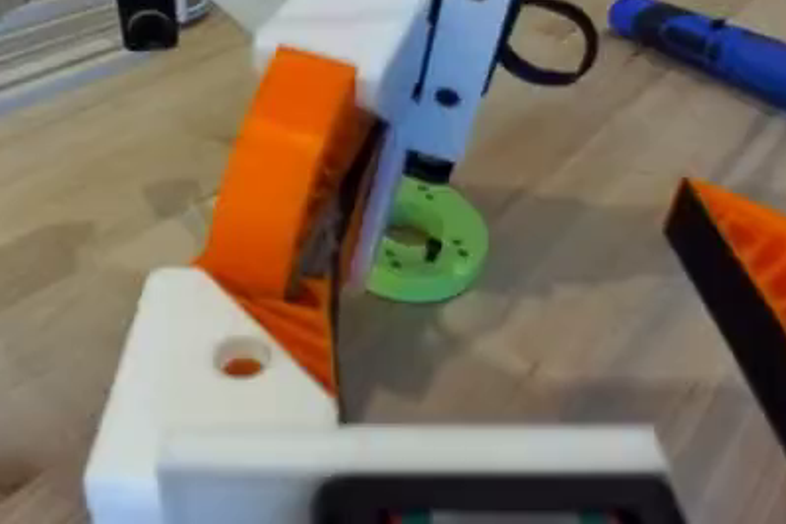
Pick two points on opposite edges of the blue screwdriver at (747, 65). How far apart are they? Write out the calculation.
True size ≈ 4.3 cm
Endpoints: (741, 87), (758, 34)
Size in the image = √((758 - 741)² + (87 - 34)²) = 56 px
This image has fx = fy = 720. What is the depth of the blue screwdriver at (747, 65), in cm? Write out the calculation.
Depth = focal length · true size / size in the image = 720 · 4.3 / 56 = 55.3 cm
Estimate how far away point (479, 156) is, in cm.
49.4
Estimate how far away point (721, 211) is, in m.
0.14
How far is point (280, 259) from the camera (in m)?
0.11
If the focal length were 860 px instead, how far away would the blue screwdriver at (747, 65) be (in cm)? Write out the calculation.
Depth = focal length · true size / size in the image = 860 · 4.3 / 56 = 66.0 cm
